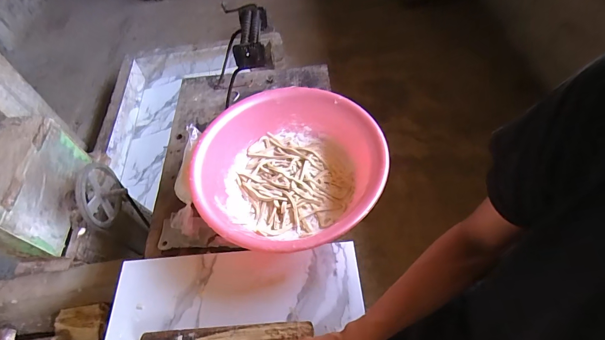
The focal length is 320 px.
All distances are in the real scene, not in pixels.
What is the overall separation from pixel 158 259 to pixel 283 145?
0.408 meters

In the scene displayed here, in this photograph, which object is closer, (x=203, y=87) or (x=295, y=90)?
(x=295, y=90)

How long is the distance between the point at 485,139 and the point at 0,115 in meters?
2.534

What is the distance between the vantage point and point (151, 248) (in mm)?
720

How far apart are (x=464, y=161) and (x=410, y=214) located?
0.464 meters

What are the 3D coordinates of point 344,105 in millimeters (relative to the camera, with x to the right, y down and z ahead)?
(104, -161, 796)

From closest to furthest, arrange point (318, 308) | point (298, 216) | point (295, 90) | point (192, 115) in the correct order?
point (318, 308) → point (298, 216) → point (295, 90) → point (192, 115)

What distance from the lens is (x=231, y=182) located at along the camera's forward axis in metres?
0.791

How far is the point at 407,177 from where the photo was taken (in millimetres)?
1880

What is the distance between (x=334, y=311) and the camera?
0.604m

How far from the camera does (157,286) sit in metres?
0.647

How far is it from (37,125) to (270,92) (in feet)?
2.206

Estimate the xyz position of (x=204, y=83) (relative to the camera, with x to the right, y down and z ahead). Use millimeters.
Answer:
(-319, -282, 1030)

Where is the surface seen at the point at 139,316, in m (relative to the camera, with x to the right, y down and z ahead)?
(-0.321, 0.286, 0.619)

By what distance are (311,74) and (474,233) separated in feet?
2.448

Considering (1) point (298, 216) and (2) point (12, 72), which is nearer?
(1) point (298, 216)

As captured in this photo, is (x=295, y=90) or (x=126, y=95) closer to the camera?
(x=295, y=90)

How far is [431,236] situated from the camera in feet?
5.605

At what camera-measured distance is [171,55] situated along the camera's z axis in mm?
2272

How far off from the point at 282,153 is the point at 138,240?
2.325 ft

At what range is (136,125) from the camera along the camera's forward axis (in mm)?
2107

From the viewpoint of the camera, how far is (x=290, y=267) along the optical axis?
0.663 metres

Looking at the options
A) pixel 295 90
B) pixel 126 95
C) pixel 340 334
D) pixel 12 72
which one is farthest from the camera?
pixel 126 95
